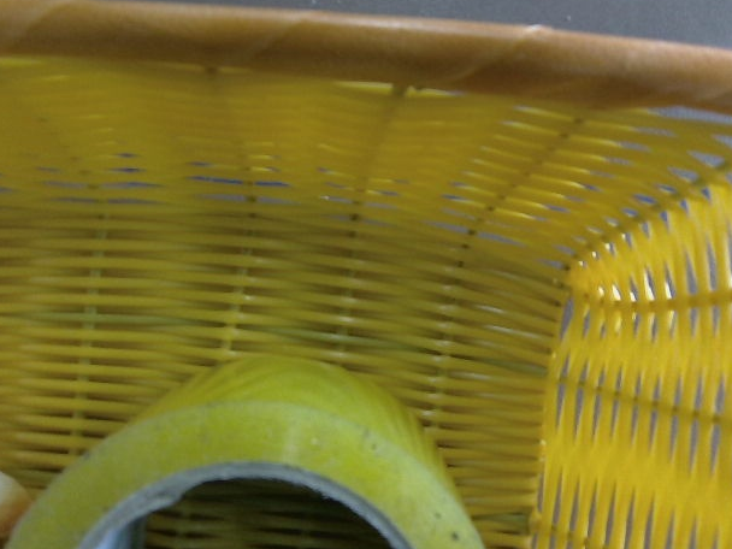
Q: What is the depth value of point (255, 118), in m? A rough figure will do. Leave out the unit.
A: 0.13
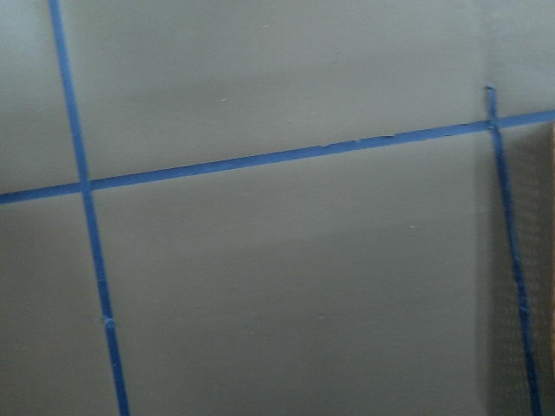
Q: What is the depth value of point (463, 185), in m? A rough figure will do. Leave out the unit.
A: 0.38
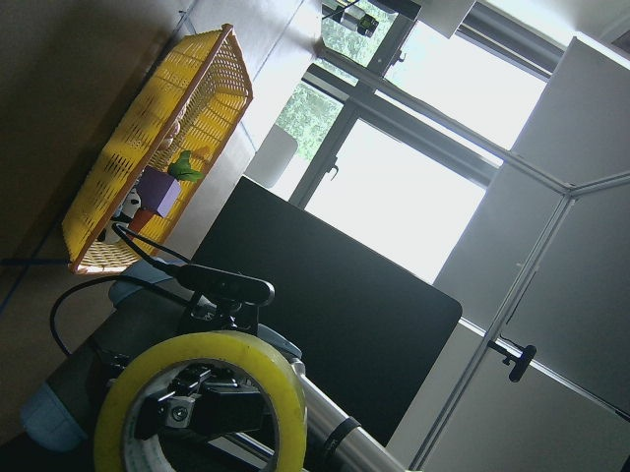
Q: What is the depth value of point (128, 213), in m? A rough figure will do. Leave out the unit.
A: 0.66
